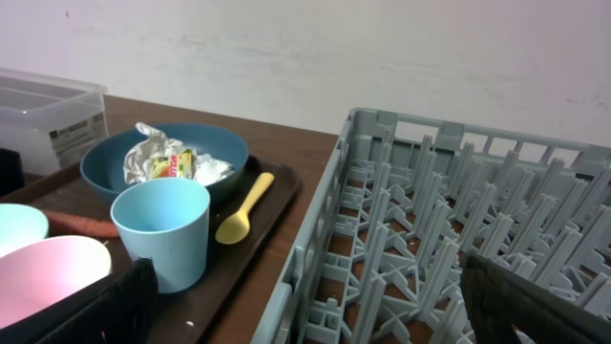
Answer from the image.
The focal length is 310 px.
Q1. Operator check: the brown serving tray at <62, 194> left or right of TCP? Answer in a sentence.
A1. In the photo, the brown serving tray at <62, 194> is found to the left of the gripper.

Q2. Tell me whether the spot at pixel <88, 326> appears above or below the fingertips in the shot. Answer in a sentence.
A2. In the shot, the spot at pixel <88, 326> is below the fingertips.

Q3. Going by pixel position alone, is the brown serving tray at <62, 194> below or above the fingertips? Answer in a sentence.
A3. The brown serving tray at <62, 194> appears above the fingertips in the 2D image.

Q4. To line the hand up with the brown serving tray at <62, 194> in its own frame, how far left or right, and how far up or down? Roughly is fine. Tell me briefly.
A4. The gripper should go 30 centimetres left and 12 centimetres down.

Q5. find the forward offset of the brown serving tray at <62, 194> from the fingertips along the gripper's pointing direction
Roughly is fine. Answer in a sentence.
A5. To be level with the brown serving tray at <62, 194>, the gripper must still advance 27 centimetres.

